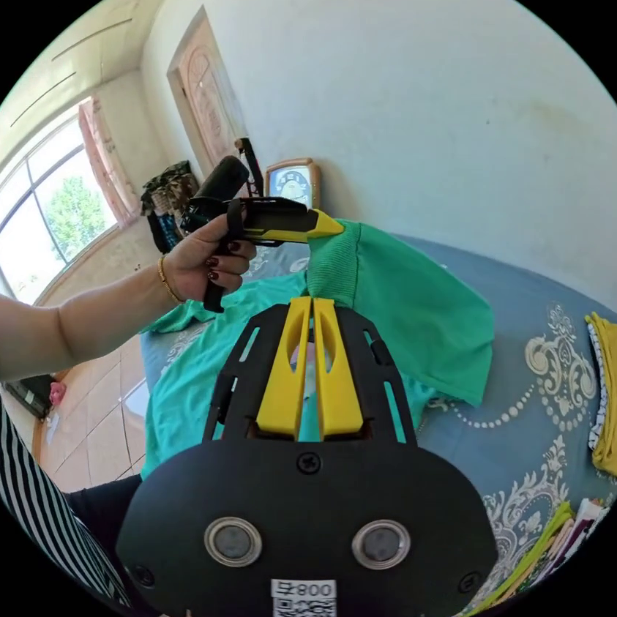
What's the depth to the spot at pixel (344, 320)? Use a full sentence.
The spot at pixel (344, 320) sits 99 mm from the camera.
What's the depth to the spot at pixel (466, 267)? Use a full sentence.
The spot at pixel (466, 267) sits 464 mm from the camera.
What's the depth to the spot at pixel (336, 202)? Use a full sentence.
The spot at pixel (336, 202) sits 792 mm from the camera.
